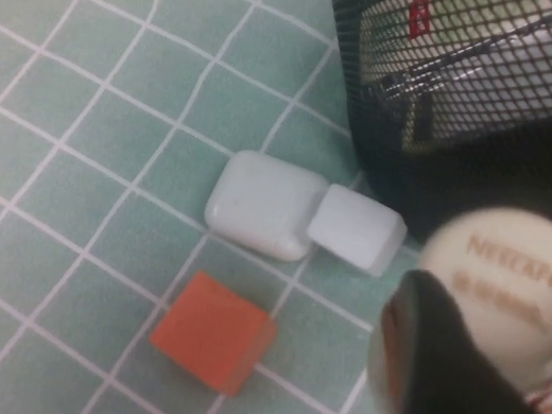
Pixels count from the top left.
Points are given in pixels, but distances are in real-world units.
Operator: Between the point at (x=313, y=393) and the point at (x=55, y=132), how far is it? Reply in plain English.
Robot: The distance is about 17 centimetres.
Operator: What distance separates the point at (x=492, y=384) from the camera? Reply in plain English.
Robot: 8 centimetres.
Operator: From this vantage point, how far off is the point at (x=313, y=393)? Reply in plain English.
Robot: That's 24 centimetres.
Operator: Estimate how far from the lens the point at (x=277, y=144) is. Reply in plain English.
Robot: 28 centimetres.
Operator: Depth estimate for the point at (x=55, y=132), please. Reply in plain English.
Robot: I'd estimate 30 centimetres.
